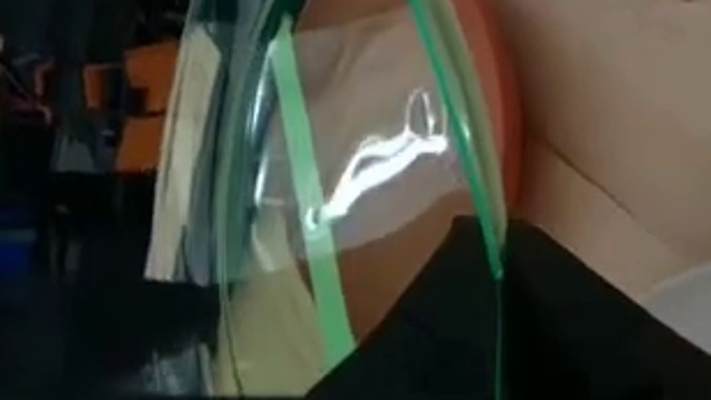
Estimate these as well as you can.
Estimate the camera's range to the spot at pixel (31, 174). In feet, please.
10.0

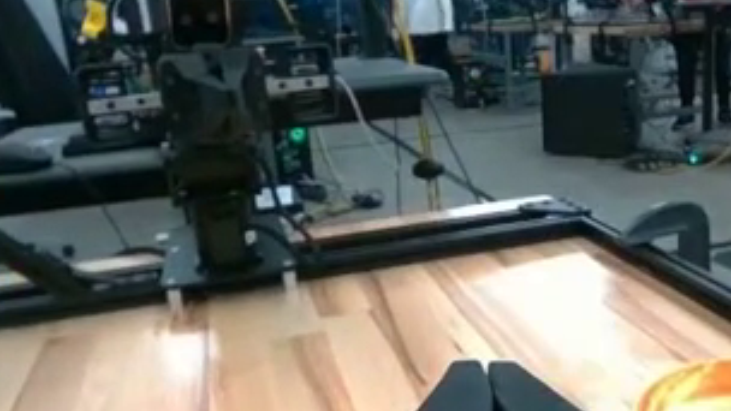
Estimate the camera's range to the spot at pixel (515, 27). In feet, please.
18.1

